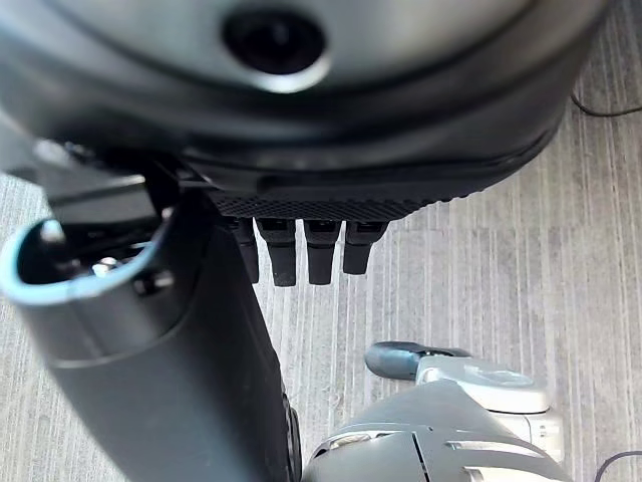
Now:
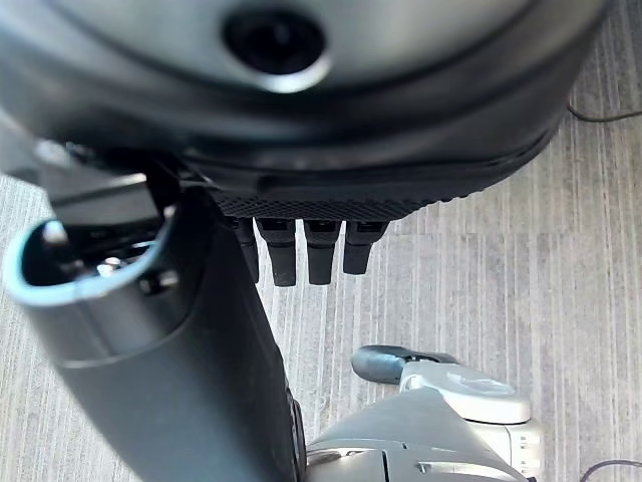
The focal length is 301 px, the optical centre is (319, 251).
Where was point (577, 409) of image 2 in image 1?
[592, 401]
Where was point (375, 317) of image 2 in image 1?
[387, 314]
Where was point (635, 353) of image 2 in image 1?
out of view
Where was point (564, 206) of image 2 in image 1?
[574, 200]
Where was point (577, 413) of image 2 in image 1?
[592, 405]
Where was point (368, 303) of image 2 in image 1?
[380, 300]
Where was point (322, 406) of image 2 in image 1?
[336, 403]
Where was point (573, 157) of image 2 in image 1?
[582, 151]
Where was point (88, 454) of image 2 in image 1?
[100, 455]
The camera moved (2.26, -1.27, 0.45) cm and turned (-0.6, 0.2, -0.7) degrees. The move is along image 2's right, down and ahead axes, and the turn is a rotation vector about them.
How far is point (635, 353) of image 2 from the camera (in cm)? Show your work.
Match in image 1: out of view, so can't triangulate
Depth by eye ≈ 51.4 cm
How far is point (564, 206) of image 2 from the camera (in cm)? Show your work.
Match in image 1: (574, 200)
Lens distortion: small
With the camera's turn undone = (574, 200) rotated by (0.6, -0.2, 0.7) degrees = (573, 200)
Shift in x = 573 - 564 = 9 px, too small to triangulate
Depth by eye ≈ 57.5 cm
